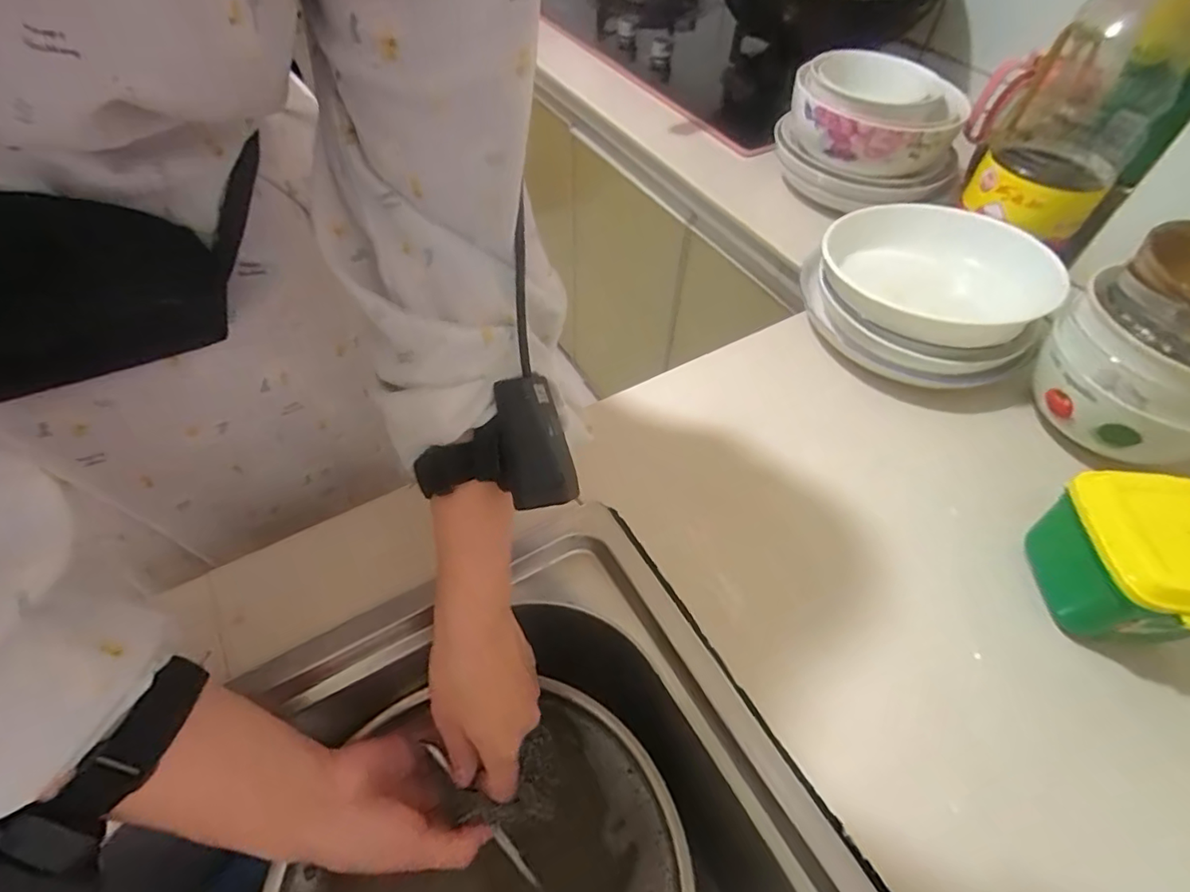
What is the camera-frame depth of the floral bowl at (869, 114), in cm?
66.3
